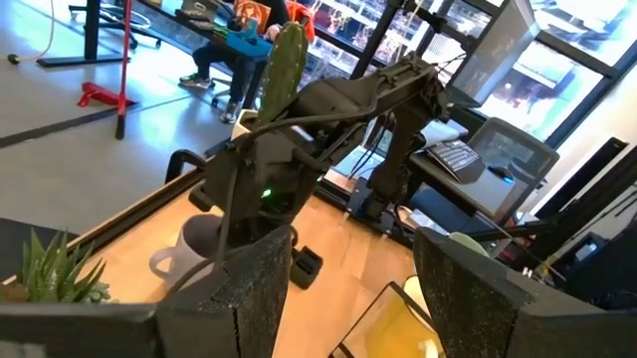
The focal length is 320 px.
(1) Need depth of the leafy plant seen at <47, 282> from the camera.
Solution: It's 11.7 inches away.
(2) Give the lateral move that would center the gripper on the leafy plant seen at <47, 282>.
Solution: For the leafy plant seen at <47, 282>: 10.5 inches left.
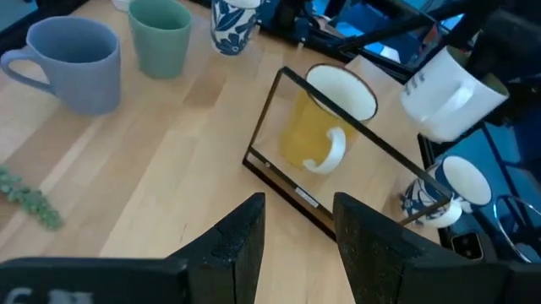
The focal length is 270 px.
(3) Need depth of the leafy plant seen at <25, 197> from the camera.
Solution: It's 11.3 inches away.
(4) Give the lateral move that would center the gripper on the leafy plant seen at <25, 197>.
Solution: For the leafy plant seen at <25, 197>: 10.8 inches left.
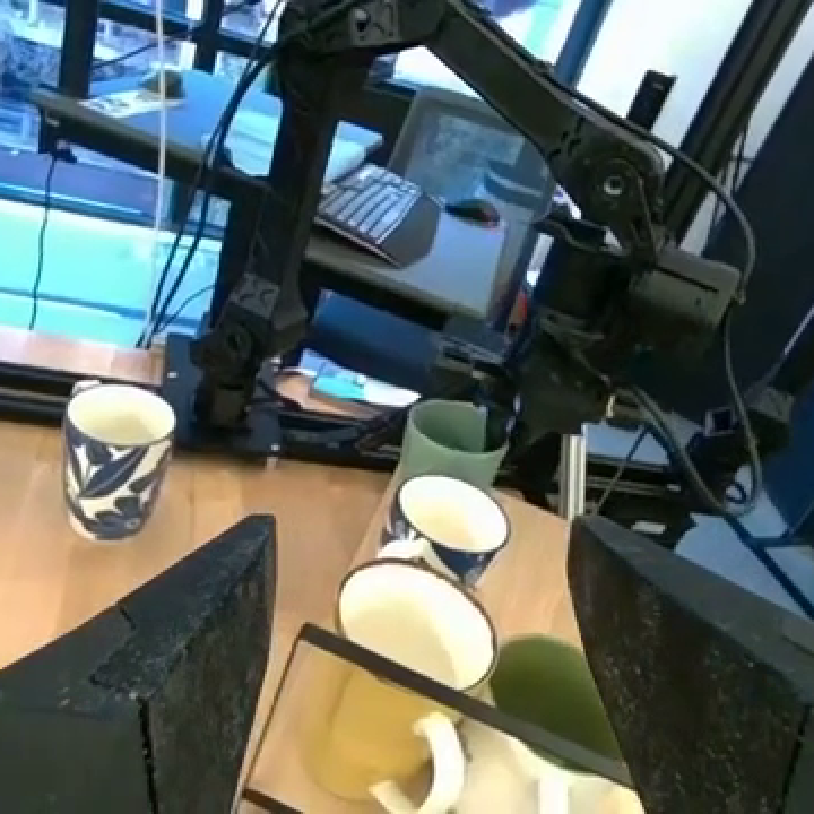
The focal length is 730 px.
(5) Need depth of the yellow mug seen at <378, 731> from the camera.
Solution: It's 15.2 inches away.
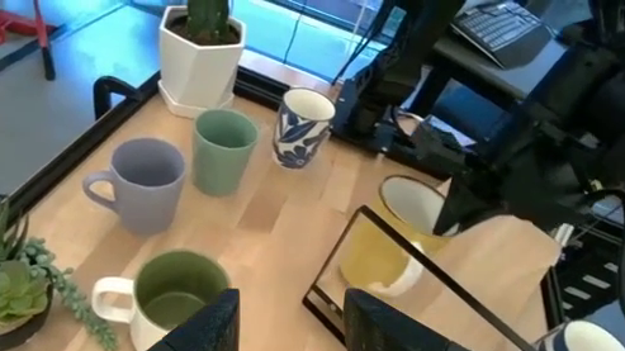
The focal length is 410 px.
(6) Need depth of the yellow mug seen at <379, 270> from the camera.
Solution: It's 16.8 inches away.
